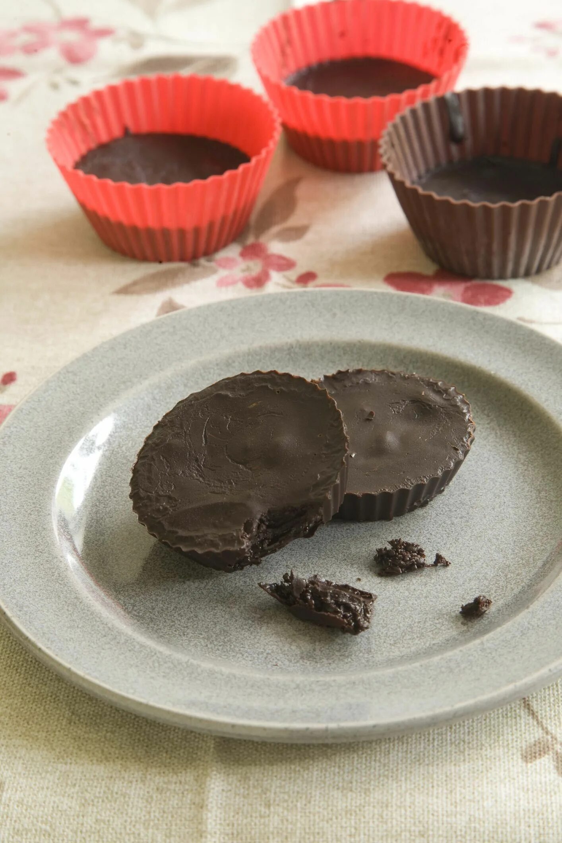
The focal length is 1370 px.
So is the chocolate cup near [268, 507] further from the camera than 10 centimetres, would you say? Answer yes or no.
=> yes
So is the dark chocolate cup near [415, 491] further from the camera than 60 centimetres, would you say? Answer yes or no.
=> no
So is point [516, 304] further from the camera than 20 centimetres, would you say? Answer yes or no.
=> yes
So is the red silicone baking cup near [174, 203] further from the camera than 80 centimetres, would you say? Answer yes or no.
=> no
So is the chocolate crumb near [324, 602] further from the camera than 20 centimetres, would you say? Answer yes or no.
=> yes
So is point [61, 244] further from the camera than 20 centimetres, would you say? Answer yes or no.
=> yes
